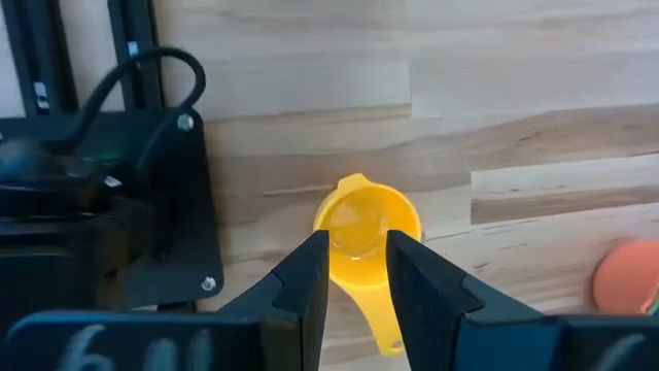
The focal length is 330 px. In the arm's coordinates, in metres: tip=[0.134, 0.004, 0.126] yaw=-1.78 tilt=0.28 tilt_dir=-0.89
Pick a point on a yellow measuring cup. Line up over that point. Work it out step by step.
Yellow measuring cup: pixel (365, 209)
Where the gripper would land: (311, 189)
Offset right in the picture ≈ 0.035 m
Offset up in the picture ≈ -0.013 m
Picture right, in the arm's axes = (cos(yaw), sin(yaw)) = (cos(-1.78), sin(-1.78)) = (-0.208, -0.978)
Picture up, in the arm's axes = (-sin(yaw), cos(yaw)) = (0.978, -0.208)
Move = offset right * picture right + offset up * picture up = 0.035 * (-0.208, -0.978) + (-0.013) * (0.978, -0.208) = (-0.020, -0.032) m
Goal = tip + move = (0.134, 0.004) + (-0.020, -0.032) = (0.114, -0.028) m
Distance to move = sqrt((-0.020)^2 + (-0.032)^2) = 0.038 m
Lined up to begin with (within 0.02 m)? 0.038 >= 0.02, so no
